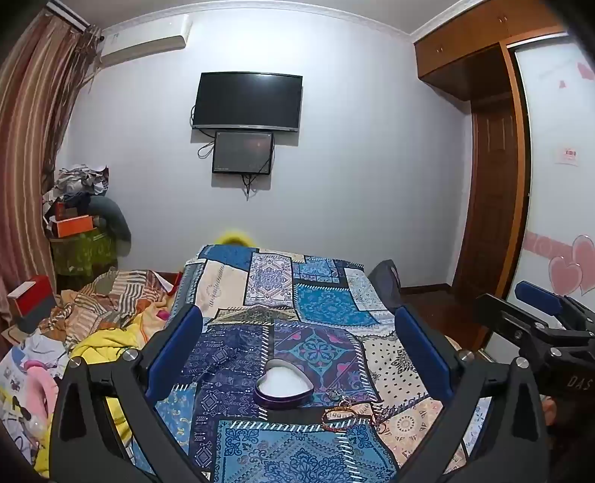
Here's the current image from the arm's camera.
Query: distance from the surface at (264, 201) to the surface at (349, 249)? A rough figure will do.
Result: That's roughly 0.8 m.
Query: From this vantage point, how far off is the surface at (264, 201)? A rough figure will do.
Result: Estimated at 1.6 m.
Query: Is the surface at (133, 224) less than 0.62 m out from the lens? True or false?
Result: False.
